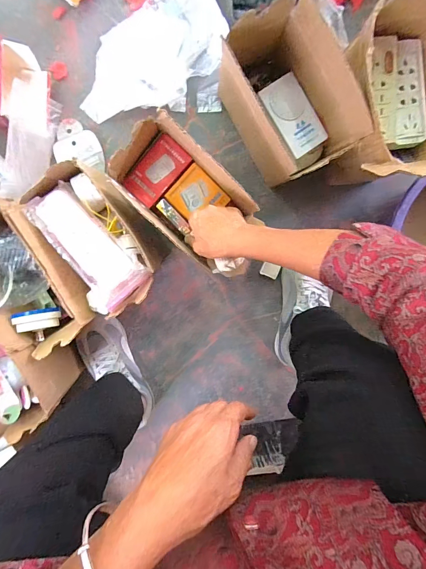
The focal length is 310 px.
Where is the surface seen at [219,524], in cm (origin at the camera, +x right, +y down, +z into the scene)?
(0.4, 18.2, 23.0)

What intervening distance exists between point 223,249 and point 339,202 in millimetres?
352

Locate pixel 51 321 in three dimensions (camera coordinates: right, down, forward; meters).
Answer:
(-0.262, 0.060, 0.482)

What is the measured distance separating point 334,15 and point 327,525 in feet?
2.131

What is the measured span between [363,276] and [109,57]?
527mm

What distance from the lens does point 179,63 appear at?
52.8 cm

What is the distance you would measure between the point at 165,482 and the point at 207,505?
0.109 ft

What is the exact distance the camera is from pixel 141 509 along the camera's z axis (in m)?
0.209

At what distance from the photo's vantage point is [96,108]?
1.801 feet

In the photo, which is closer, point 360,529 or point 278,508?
point 360,529

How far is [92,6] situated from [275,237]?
545 mm

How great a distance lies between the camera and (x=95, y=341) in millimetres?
568

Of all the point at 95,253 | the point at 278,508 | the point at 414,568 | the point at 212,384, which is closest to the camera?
the point at 414,568

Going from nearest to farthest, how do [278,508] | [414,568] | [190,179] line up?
[414,568] → [278,508] → [190,179]

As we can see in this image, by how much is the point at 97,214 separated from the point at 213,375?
40.9cm

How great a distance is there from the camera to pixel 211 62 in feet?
1.682

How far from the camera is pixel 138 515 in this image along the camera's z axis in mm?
207

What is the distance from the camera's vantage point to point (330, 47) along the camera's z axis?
0.390 m

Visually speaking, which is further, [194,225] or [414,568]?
[194,225]

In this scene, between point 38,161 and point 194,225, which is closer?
point 194,225

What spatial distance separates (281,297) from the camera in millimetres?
613

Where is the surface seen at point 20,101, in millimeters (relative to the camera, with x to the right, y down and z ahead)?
(-318, -302, 492)

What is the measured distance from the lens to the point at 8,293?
0.460m
